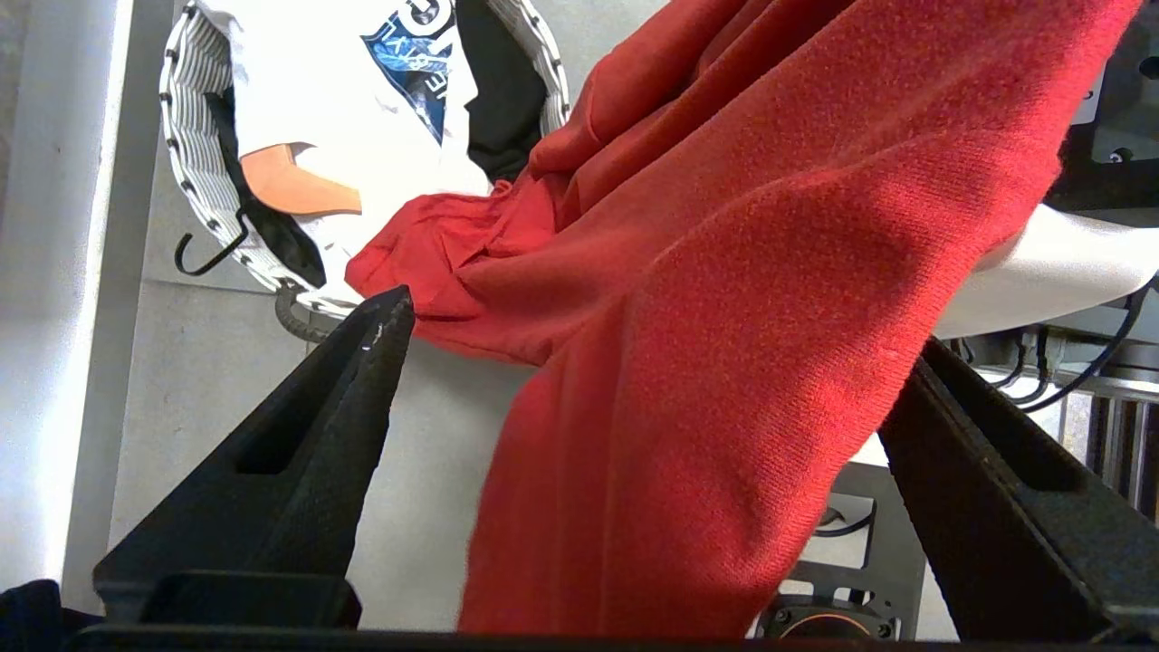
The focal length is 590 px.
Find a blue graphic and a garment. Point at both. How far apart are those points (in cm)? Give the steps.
Blue graphic: at (416, 69), depth ~ 54.4 cm
Garment: at (504, 110), depth ~ 59.1 cm
Difference across the image ~ 7.8 cm
Depth difference = 59.1 - 54.4 = 4.7 cm
Straight-line distance = sqrt(difference across the image**2 + depth difference**2) = sqrt(7.8**2 + 4.7**2) = 9.1 cm
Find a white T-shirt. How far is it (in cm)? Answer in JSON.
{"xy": [356, 89], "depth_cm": 54.7}
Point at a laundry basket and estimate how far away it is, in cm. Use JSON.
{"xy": [195, 69], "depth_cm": 54.5}
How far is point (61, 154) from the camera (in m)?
0.694
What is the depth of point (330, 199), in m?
0.555
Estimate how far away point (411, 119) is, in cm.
54.7
